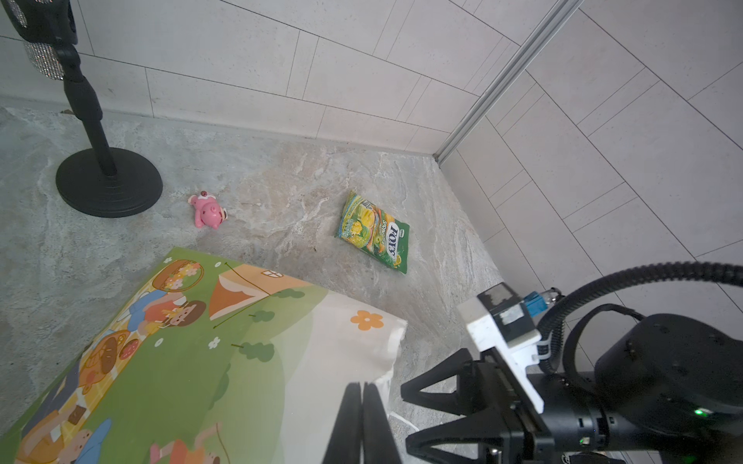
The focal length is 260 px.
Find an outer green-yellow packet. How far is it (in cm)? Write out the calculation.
Location: (370, 229)
Edges: (343, 211), (407, 250)
Apparent size = √((407 - 343)² + (250 - 211)²) = 75 px
Actual size ≈ 16.6 cm
Depth = focal length × actual size / apparent size = 260 × 16.6 / 75 = 57.5 cm
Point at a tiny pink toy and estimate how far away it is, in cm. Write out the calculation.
Location: (210, 213)
Edges: (202, 190), (214, 228)
Apparent size = √((214 - 202)² + (228 - 190)²) = 40 px
Actual size ≈ 6.2 cm
Depth = focal length × actual size / apparent size = 260 × 6.2 / 40 = 40.3 cm
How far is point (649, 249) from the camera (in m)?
0.533
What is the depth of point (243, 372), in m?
0.175
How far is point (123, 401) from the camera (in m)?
0.192
